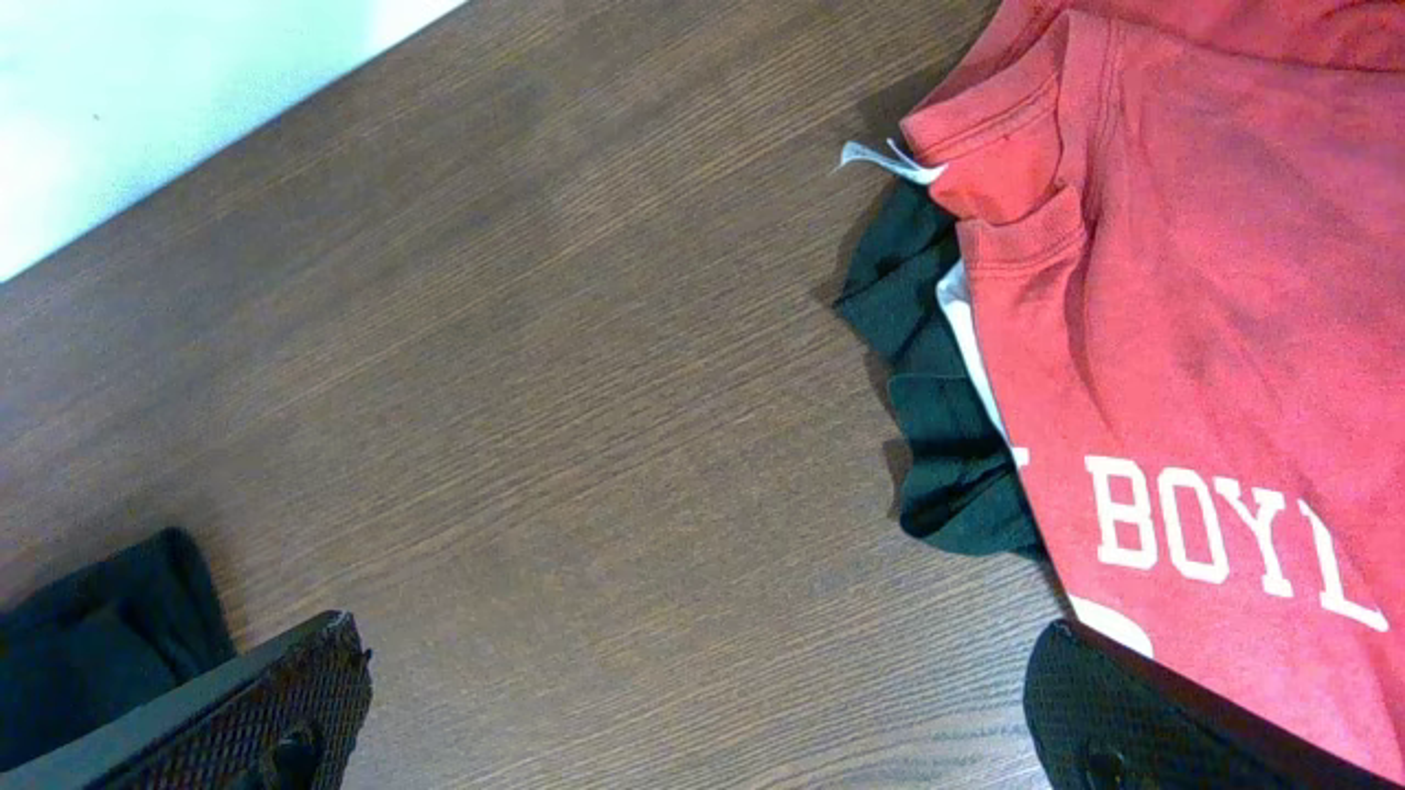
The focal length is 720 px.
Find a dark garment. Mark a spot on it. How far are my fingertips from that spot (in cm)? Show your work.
Where the fingertips would meet: pixel (694, 655), depth ≈ 9.5 cm
Dark garment: pixel (962, 508), depth ≈ 28.8 cm
Forward = object depth - fingertip depth = 28.8 - 9.5 = 19.3 cm
Right of the fingertips ≈ 10.8 cm
Down from the fingertips ≈ 1.1 cm
Straight-line distance = √(forward² + right² + down²) = √(19.3² + 10.8² + 1.1²) = 22.1 cm
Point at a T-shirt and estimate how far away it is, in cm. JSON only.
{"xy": [1169, 185], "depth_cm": 26.9}
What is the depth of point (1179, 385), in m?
0.26
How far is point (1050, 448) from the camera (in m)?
0.27
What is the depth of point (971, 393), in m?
0.29
